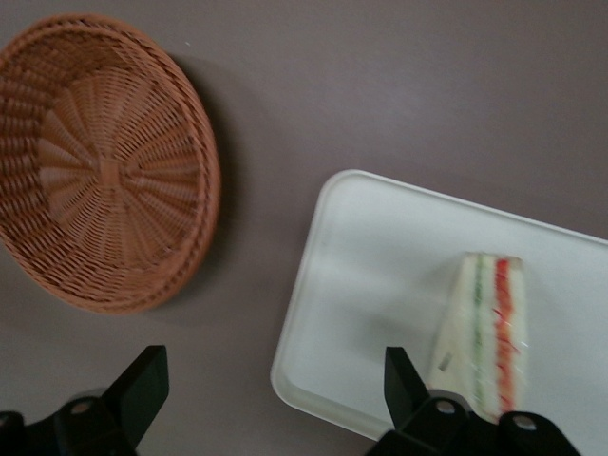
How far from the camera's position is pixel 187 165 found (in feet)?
1.240

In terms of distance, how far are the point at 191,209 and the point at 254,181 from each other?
0.239 feet

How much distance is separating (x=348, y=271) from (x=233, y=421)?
0.783 feet

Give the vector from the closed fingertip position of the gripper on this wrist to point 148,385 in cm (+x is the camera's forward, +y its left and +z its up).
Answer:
(-3.4, 4.4, -0.1)

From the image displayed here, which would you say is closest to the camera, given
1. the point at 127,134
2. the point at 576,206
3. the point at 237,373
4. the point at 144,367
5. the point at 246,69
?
the point at 144,367

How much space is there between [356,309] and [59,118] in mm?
388

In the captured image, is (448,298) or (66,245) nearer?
(448,298)

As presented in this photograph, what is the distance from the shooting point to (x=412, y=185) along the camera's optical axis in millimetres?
339

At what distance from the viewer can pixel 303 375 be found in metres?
0.405

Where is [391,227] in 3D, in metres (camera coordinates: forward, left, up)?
(0.354, -0.082, 0.005)

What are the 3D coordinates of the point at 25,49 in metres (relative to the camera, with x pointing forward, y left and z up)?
(0.357, 0.273, 0.178)

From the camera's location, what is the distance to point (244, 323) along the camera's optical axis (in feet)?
1.353

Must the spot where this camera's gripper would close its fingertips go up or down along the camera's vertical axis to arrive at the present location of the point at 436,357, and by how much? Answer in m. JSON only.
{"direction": "down", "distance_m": 0.069}

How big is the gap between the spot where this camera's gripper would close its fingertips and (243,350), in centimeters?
27.4

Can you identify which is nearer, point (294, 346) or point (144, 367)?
point (144, 367)

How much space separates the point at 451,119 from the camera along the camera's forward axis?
32.5cm

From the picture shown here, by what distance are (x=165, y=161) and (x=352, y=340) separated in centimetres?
27.1

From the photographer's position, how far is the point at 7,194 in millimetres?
413

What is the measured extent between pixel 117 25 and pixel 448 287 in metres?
0.385

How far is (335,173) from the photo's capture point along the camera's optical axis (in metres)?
0.358

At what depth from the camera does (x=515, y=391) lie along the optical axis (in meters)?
0.269

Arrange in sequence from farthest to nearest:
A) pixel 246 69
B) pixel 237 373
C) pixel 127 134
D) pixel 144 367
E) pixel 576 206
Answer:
pixel 237 373, pixel 127 134, pixel 246 69, pixel 576 206, pixel 144 367

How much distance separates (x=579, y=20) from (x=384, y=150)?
6.99 inches

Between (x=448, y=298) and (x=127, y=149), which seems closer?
(x=448, y=298)

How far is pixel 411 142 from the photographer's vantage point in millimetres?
337

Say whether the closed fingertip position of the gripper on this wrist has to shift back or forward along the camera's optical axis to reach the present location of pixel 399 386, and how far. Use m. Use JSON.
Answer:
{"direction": "back", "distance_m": 0.042}

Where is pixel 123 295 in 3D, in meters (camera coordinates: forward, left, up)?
(0.397, 0.198, -0.068)
